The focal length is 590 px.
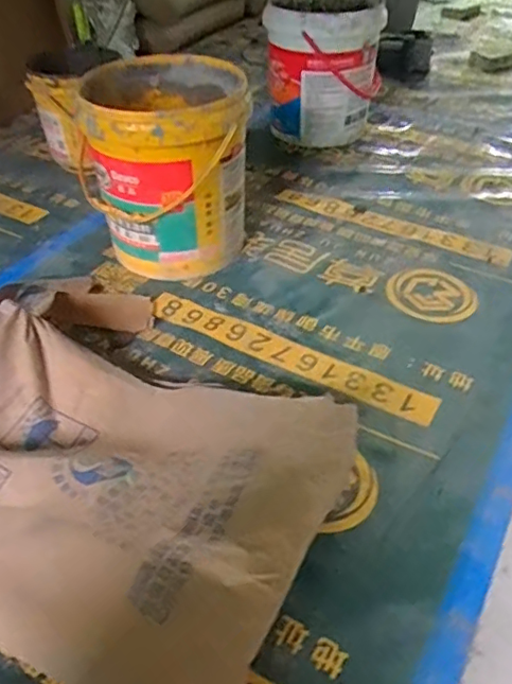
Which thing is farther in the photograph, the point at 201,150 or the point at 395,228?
the point at 395,228

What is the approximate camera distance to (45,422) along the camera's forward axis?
0.84 meters

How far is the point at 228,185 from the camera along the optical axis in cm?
112.5

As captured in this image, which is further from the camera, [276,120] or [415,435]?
[276,120]

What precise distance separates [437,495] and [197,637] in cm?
40.6

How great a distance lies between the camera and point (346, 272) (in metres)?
1.21

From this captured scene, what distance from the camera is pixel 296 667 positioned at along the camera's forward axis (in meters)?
0.66

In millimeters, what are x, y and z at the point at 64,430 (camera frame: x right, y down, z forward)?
(-273, 125, 847)

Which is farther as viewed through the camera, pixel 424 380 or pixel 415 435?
pixel 424 380

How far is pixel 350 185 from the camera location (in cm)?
146.4

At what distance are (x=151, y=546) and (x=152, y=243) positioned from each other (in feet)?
2.09

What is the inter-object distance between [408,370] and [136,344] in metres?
0.47

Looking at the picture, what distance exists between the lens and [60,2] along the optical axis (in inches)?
73.99

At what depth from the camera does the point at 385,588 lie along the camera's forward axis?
2.376ft

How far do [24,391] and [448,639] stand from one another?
65.3 centimetres

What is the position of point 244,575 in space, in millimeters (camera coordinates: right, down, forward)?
(-11, 228, 584)

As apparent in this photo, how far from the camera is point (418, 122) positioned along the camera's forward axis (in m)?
1.80

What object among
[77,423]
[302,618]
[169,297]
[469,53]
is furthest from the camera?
[469,53]

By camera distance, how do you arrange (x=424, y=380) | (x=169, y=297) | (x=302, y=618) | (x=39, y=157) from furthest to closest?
1. (x=39, y=157)
2. (x=169, y=297)
3. (x=424, y=380)
4. (x=302, y=618)

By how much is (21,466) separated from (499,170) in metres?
1.35

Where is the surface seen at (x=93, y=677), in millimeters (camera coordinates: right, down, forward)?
(-151, 312, 559)

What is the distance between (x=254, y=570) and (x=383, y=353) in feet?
1.75

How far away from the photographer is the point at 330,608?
0.70 meters
